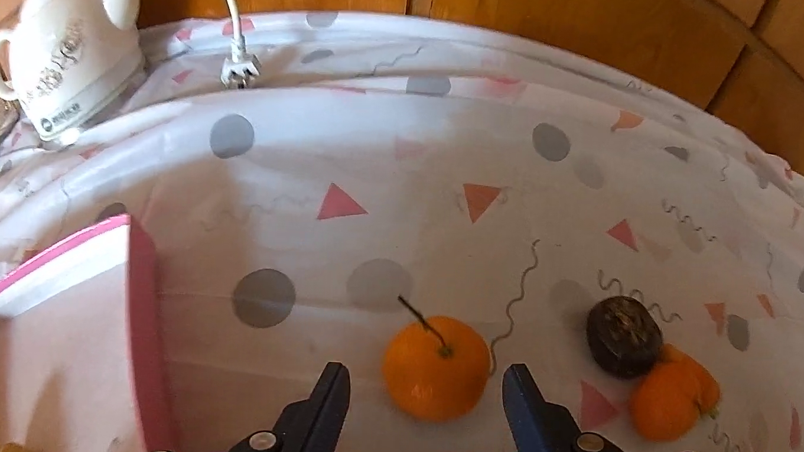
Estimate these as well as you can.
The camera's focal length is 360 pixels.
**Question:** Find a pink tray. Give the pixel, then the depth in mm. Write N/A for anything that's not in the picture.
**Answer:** (146, 313), 126 mm

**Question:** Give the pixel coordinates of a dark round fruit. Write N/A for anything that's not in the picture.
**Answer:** (624, 334)

